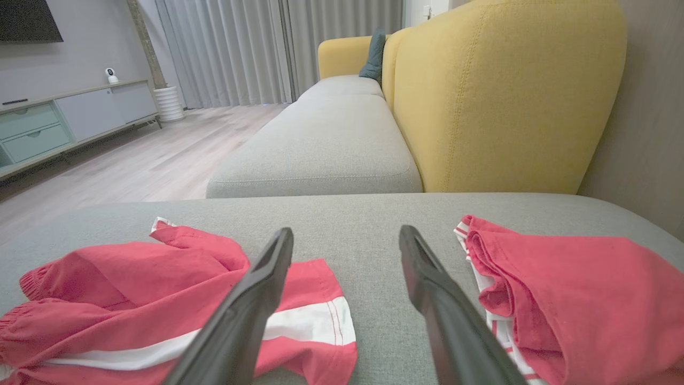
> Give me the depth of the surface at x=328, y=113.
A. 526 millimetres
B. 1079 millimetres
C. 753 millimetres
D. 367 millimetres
B
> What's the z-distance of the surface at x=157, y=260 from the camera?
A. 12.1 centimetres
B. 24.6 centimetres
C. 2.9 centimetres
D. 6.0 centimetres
B
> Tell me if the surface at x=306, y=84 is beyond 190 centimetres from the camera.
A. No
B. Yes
B
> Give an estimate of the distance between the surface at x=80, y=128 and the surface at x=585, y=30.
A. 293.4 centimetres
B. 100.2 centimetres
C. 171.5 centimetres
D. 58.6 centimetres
A
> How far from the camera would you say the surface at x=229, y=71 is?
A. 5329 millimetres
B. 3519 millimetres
B
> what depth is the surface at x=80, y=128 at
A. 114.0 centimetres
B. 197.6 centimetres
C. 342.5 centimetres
B
